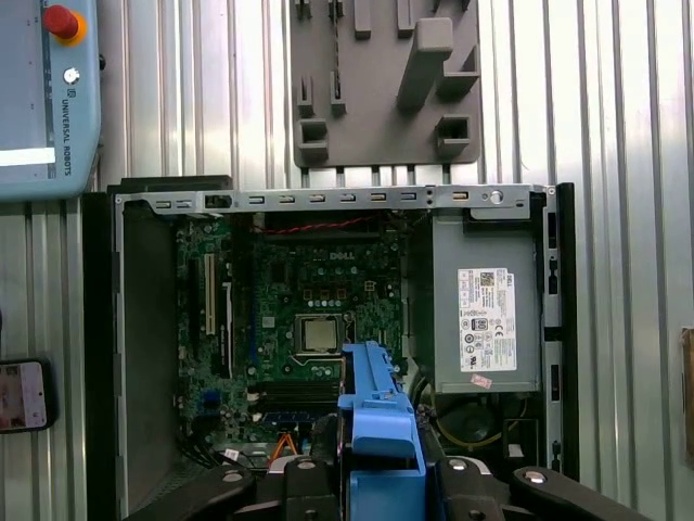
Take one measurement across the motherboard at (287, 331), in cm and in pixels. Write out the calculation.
Real span ~ 24.4 cm
Endpoints: (177, 332), (402, 331)
Apparent span = sqrt((402 - 177)**2 + (332 - 331)**2) = 225 px
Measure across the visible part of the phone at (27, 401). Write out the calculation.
Real span ~ 7.8 cm
Endpoints: (27, 359), (27, 430)
Apparent span = 430 - 359 = 71 px
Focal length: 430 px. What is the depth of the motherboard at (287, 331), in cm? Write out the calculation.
Depth = focal length * real span / apparent span = 430 * 24.4 / 225 = 46.6 cm
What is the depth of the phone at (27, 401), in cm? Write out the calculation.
Depth = focal length * real span / apparent span = 430 * 7.8 / 71 = 47.2 cm
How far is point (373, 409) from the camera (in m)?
0.139
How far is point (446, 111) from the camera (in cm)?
47.6
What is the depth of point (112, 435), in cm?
31.1
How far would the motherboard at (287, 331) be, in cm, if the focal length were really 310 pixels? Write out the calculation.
Depth = focal length * real span / apparent span = 310 * 24.4 / 225 = 33.6 cm
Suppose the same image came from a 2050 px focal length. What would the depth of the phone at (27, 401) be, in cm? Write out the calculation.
Depth = focal length * real span / apparent span = 2050 * 7.8 / 71 = 225.2 cm
